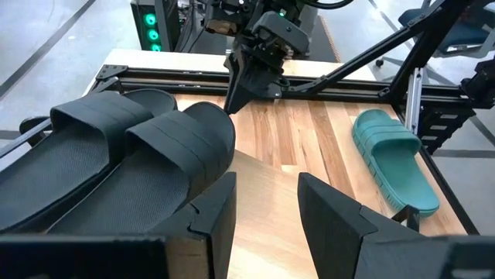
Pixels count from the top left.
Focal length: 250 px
> Along the viewing direction, how far away is the black slides located at (x=116, y=162) in cm? Answer in a sentence.
The z-distance from the camera to the black slides located at (x=116, y=162) is 26.4 centimetres.
> Does the end effector have to travel left to line up with the black slides located at (x=116, y=162)? True or false?
True
